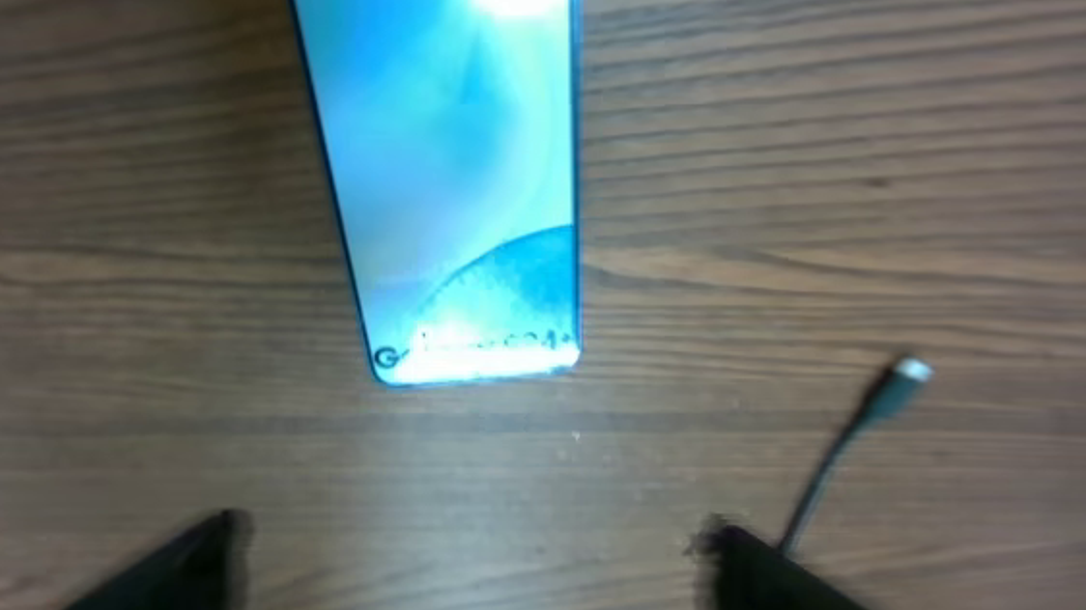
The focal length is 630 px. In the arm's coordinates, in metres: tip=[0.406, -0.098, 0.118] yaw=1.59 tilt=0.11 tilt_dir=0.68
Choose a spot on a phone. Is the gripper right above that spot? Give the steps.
Phone: pixel (437, 56)
Spot straight below the gripper: (452, 239)
Offset right in the image ≈ -0.003 m
Offset up in the image ≈ 0.054 m
Image right, in the arm's axes = (cos(yaw), sin(yaw)) = (cos(1.59), sin(1.59)) = (-0.019, 1.000)
Image up, in the arm's axes = (-sin(yaw), cos(yaw)) = (-1.000, -0.019)
Move = offset right × image right + offset up × image up = -0.003 × (-0.019, 1.000) + 0.054 × (-1.000, -0.019) = (-0.054, -0.004) m
Goal = tip + move = (0.406, -0.098) + (-0.054, -0.004) = (0.352, -0.102) m
Distance to move = √((-0.054)² + (-0.004)²) = 0.054 m
Lined up (within 0.02 m)? 0.054 ≥ 0.02, so no
